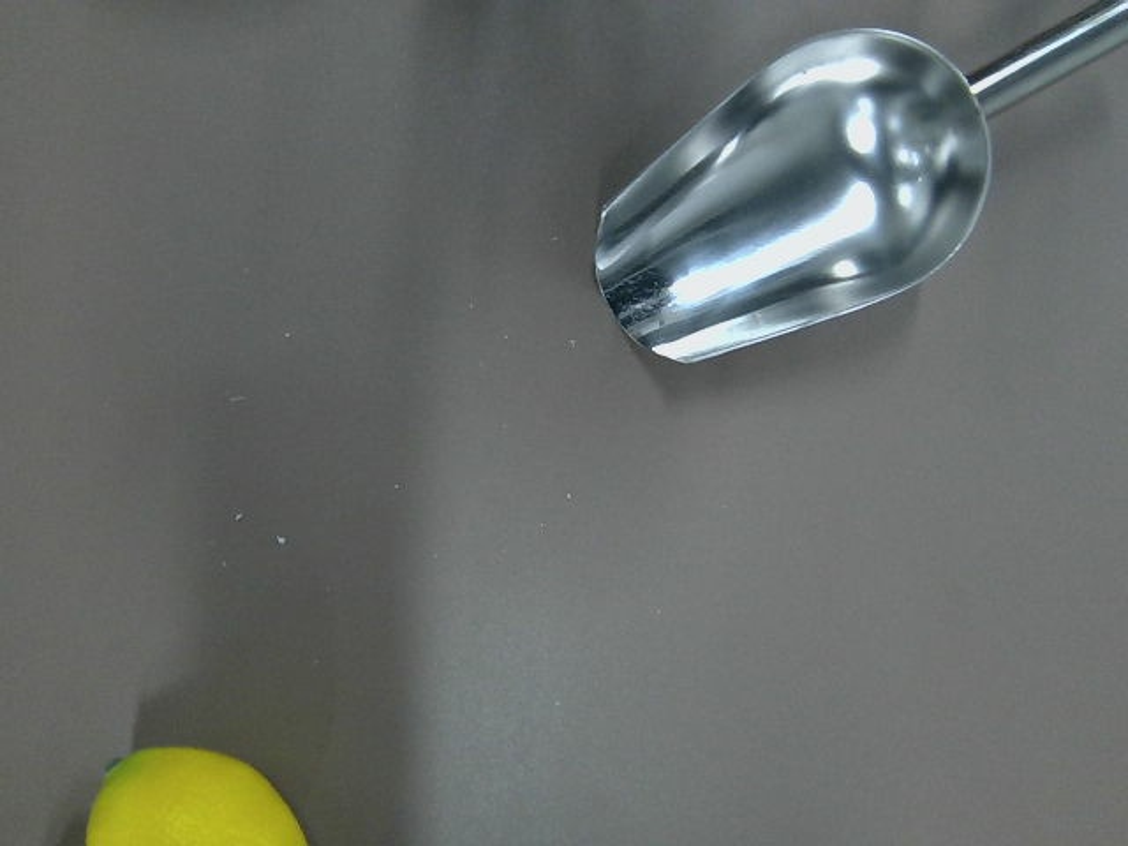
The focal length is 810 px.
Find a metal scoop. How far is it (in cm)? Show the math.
Location: (802, 194)
Edge pixels: (821, 40), (918, 282)
Span in the image = sqrt((918 - 821)^2 + (282 - 40)^2) = 261 px
True span ≈ 9.6 cm
Distance = focal length * true span / span in the image = 810 * 9.6 / 261 = 29.8 cm
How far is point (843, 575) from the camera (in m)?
0.345
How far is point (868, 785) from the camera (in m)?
0.350
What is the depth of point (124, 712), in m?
0.334
